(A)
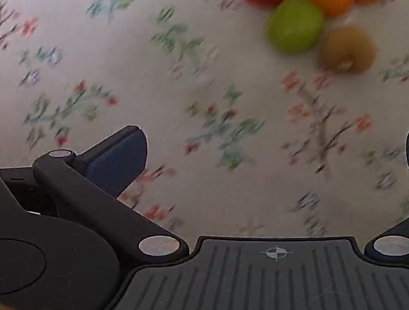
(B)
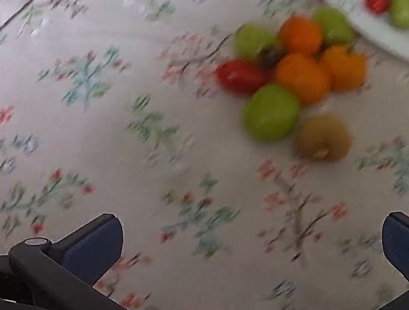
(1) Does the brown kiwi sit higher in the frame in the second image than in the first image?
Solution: no
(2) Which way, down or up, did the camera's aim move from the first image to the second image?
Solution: up
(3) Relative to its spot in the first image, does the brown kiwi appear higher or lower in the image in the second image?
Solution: lower
